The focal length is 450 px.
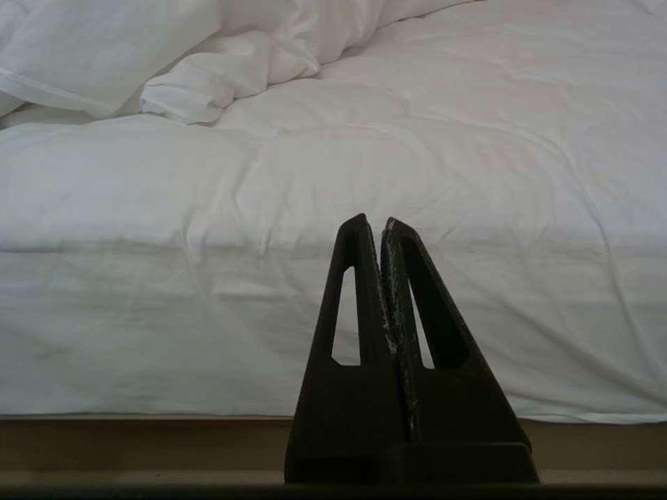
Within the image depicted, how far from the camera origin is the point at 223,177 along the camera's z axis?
0.422 metres

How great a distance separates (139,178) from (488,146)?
0.333m

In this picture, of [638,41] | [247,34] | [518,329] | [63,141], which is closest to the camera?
[518,329]

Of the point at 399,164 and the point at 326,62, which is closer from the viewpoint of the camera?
the point at 399,164

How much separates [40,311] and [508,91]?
0.572 meters

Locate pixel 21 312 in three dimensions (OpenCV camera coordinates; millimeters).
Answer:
(-299, 60, 438)

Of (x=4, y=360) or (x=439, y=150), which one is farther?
(x=4, y=360)

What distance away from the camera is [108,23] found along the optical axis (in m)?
0.464

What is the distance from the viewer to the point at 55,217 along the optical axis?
0.406m

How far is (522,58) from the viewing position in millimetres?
667

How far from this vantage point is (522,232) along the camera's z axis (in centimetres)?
37.8

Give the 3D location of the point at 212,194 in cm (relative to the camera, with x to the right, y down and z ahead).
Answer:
(-10.9, -5.0, 41.0)

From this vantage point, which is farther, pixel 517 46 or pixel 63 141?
pixel 517 46

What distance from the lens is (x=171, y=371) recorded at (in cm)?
46.2

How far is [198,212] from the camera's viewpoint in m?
0.400

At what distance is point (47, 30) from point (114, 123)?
10.0cm

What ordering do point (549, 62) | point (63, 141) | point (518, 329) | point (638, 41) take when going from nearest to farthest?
point (518, 329)
point (63, 141)
point (549, 62)
point (638, 41)

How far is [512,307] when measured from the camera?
0.399 m

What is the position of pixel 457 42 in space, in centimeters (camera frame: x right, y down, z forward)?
(20.8, -35.0, 75.1)

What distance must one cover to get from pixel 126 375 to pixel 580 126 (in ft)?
1.778

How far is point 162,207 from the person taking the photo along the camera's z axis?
1.325 ft

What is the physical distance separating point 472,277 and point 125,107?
421mm

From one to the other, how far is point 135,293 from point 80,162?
0.140 meters
